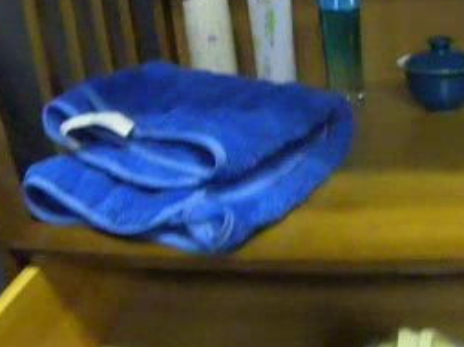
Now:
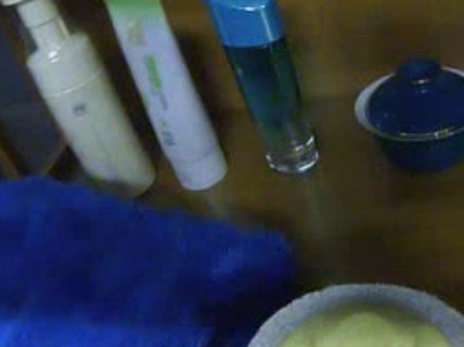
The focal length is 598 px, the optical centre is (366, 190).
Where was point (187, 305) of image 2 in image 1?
[297, 109]
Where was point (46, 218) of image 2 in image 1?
[193, 76]
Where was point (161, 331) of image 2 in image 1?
[280, 117]
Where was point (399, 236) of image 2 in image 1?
[419, 132]
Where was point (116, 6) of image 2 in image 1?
out of view
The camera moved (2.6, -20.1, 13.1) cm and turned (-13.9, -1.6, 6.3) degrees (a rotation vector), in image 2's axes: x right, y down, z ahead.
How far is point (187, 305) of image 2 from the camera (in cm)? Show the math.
In image 1: (297, 109)
Lens distortion: too large to triangulate
Depth ~ 23.3 cm
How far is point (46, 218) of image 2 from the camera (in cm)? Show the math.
In image 1: (193, 76)
Lens distortion: too large to triangulate
Depth ~ 27.1 cm
